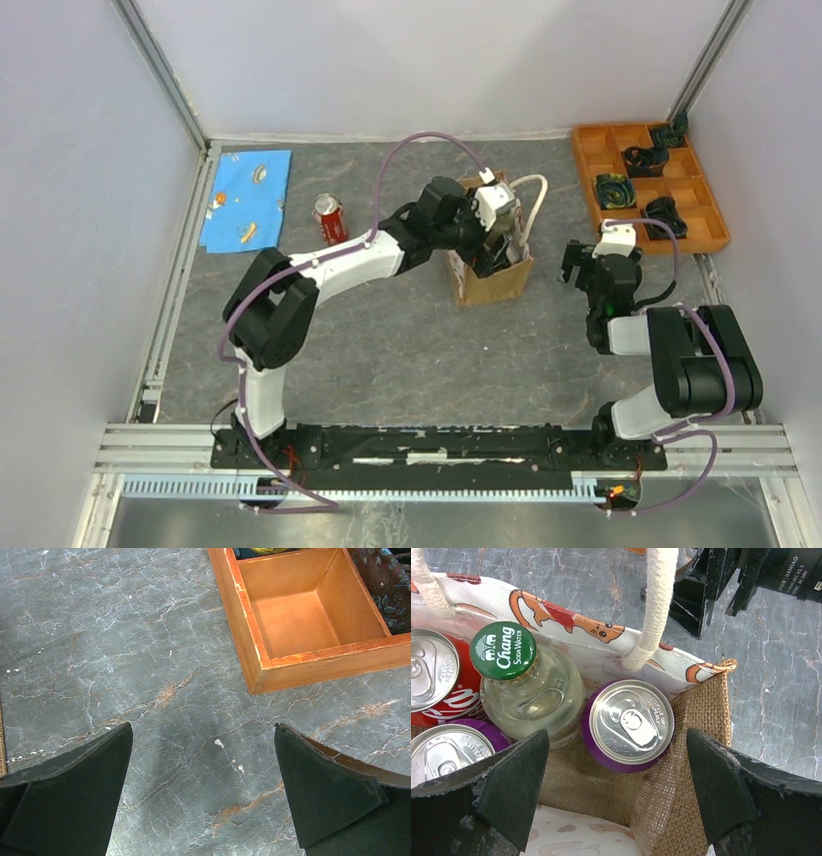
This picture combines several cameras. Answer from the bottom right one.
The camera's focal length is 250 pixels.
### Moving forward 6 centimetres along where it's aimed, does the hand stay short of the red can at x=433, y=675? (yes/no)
no

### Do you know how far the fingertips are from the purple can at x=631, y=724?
around 1.3 centimetres

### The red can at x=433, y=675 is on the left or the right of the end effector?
left

